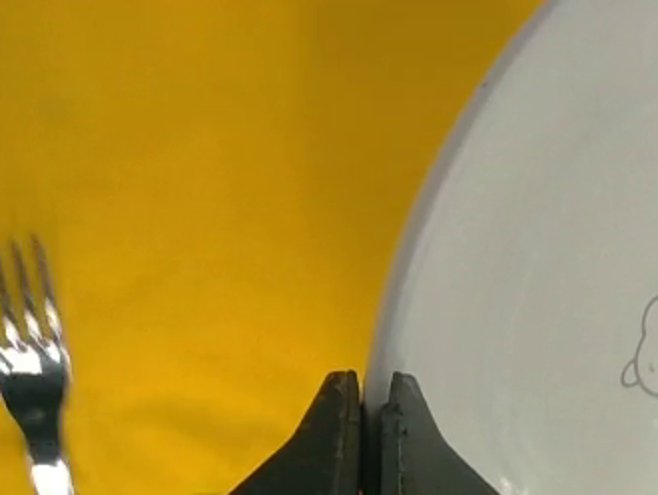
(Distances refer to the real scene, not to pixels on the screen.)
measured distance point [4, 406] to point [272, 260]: 104 mm.
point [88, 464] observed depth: 280 mm.
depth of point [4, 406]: 266 mm.
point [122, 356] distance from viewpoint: 277 mm.
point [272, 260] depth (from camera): 289 mm.
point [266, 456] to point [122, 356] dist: 70 mm.
